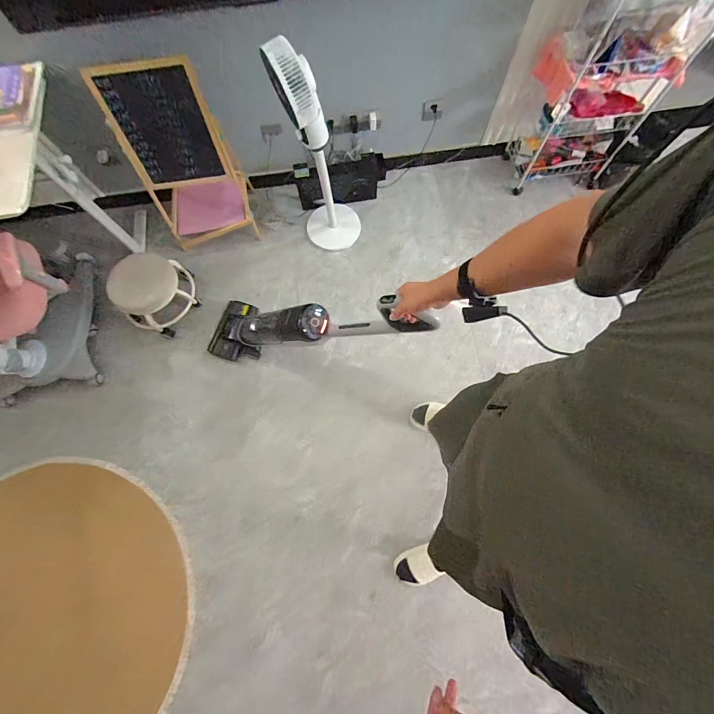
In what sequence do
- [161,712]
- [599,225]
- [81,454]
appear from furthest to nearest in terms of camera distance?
[81,454] > [161,712] > [599,225]

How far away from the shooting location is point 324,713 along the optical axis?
130.2 cm

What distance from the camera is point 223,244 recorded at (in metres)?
1.90

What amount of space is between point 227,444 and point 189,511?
12.30 inches

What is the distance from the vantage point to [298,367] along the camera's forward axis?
5.287 feet

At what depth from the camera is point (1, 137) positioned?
124.6cm

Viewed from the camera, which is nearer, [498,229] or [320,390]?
[320,390]

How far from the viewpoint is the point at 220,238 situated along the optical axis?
6.173ft

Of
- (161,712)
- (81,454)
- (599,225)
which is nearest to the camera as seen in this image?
(599,225)

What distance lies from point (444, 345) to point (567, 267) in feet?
3.89

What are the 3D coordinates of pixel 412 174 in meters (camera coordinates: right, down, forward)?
(0.315, -1.038, 1.958)

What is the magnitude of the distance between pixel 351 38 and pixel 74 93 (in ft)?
3.92

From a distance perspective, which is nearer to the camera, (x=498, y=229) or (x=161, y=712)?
(x=161, y=712)

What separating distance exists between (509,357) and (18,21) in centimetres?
226.8

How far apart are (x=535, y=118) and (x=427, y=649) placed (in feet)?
8.10

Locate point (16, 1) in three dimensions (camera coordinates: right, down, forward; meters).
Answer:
(-1.138, -1.186, 1.156)

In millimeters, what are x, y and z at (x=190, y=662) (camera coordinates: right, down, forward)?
(-657, 1208, 1321)

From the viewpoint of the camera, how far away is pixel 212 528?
4.722 feet

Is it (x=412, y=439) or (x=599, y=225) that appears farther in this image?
(x=412, y=439)

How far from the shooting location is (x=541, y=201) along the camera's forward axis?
1.83m

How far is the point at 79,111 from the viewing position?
1.53 metres

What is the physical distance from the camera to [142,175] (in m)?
1.58

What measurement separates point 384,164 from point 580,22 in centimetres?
92.5
